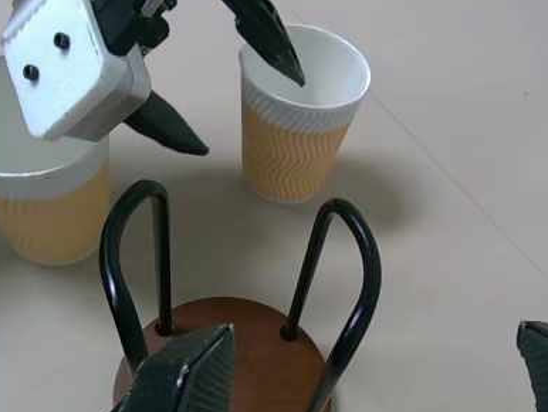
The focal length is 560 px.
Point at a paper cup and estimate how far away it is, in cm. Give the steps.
Pixel: (294, 127)
Endpoints: (304, 25), (308, 197)
Span in the image = sqrt((308 - 304)**2 + (197 - 25)**2) = 172 px
Real span ~ 10.0 cm
Depth = focal length * real span / span in the image = 560 * 10.0 / 172 = 32.6 cm
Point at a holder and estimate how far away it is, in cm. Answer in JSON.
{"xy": [286, 382], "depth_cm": 29.0}
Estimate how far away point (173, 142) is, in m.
0.324
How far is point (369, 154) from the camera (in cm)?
40.5
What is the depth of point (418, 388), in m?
0.308
